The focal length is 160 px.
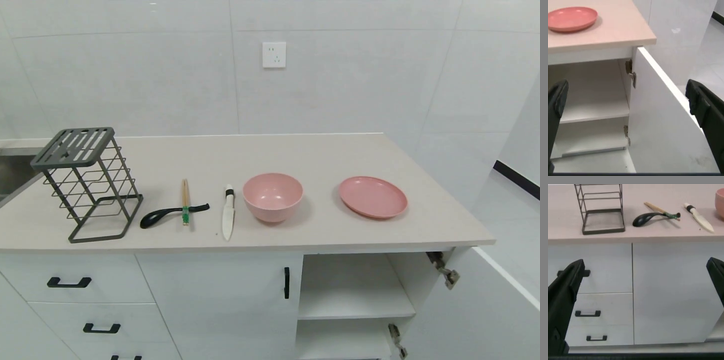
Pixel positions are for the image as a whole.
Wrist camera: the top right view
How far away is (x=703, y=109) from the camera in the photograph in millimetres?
106

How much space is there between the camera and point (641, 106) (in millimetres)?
509

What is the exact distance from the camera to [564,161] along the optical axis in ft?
2.864

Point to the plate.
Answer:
(569, 18)

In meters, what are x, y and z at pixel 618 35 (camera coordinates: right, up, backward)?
(-0.047, 0.139, -0.421)

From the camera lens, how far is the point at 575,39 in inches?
15.66

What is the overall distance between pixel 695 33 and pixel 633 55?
85.4cm

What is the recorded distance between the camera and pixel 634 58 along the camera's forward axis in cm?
46.2

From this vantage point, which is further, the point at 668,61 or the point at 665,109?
the point at 668,61

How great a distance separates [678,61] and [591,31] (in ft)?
3.186

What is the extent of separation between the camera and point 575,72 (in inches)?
32.43

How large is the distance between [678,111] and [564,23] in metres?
0.419

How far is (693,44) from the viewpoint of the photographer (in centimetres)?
121.2

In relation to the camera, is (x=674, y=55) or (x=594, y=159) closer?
(x=594, y=159)

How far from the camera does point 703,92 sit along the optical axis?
4.55 inches

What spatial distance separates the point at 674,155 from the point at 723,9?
2.252 meters

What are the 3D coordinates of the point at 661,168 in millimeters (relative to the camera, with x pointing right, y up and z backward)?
(72, -235, -472)

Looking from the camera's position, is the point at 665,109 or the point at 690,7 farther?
the point at 690,7
